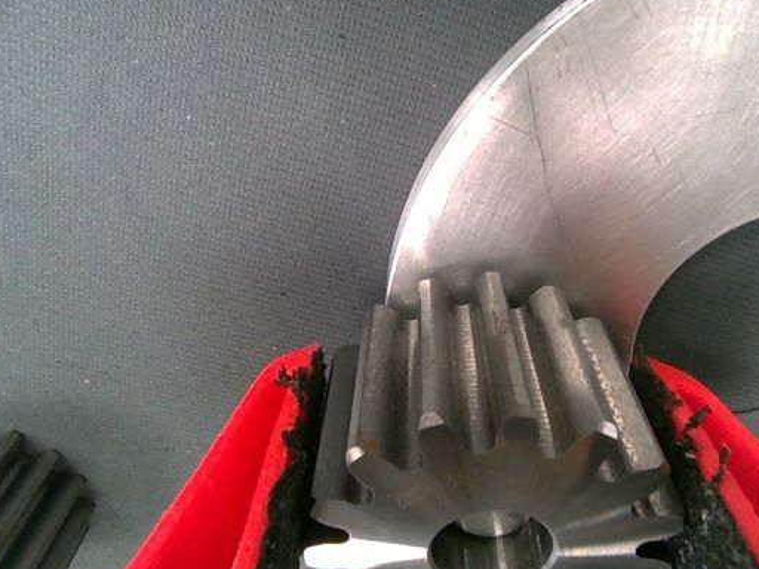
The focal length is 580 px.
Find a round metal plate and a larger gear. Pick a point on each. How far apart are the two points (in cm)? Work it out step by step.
Round metal plate: pixel (688, 101), depth ~ 8.0 cm
Larger gear: pixel (488, 452), depth ~ 6.5 cm
Gap in the image plane ~ 5.2 cm
Depth gap = 8.0 - 6.5 = 1.5 cm
Total distance = sqrt(gap in the image plane**2 + depth gap**2) = sqrt(5.2**2 + 1.5**2) = 5.4 cm
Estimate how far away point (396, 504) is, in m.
0.069
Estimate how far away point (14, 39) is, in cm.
8.1
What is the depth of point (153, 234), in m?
0.096
